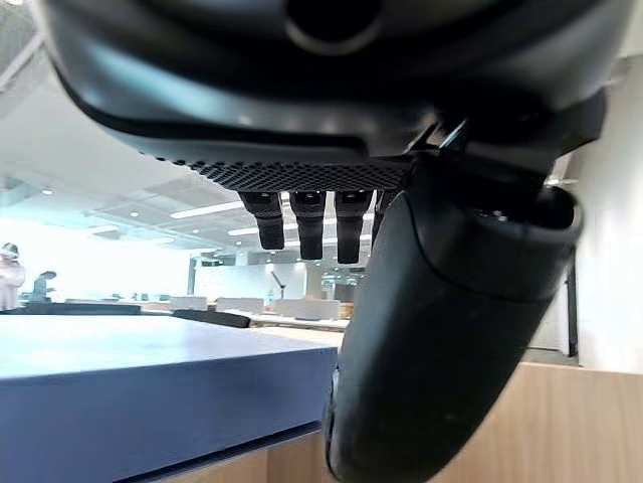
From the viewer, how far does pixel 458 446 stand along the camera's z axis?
7.8 centimetres

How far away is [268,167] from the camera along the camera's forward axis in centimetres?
7.6

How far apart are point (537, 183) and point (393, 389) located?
5.5 cm

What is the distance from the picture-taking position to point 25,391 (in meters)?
0.097

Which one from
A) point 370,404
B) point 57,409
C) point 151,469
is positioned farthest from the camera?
point 151,469

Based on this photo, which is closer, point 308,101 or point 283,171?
point 308,101

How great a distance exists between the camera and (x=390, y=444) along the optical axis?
0.079 metres

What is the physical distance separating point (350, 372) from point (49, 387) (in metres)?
0.103

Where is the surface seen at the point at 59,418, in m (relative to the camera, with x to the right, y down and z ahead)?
(-0.095, 0.057, 0.103)

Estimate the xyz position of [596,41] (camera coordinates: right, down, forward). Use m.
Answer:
(0.038, -0.031, 0.043)

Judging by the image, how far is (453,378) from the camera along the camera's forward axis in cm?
6.9

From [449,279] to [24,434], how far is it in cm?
14.1

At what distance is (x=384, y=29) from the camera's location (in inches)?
1.69

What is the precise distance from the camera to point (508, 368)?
0.224 feet

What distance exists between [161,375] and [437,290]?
0.390ft

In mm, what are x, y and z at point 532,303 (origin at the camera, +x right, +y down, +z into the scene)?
(39, 10, 60)

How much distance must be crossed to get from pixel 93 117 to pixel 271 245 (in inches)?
4.31

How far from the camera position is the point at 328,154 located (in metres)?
0.061

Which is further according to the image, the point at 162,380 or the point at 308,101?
the point at 162,380

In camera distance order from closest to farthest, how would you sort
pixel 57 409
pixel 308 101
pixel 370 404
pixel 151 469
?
pixel 308 101, pixel 370 404, pixel 57 409, pixel 151 469

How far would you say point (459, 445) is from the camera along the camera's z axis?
0.078 m

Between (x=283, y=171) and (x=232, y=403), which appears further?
(x=232, y=403)

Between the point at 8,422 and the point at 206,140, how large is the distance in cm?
11.5
